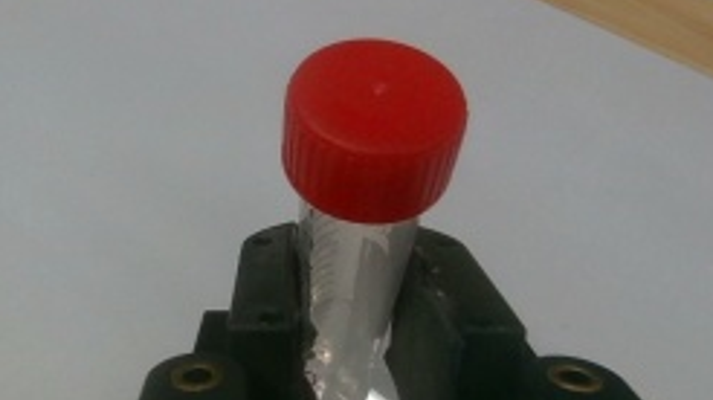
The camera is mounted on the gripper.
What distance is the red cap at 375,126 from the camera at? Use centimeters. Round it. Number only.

6

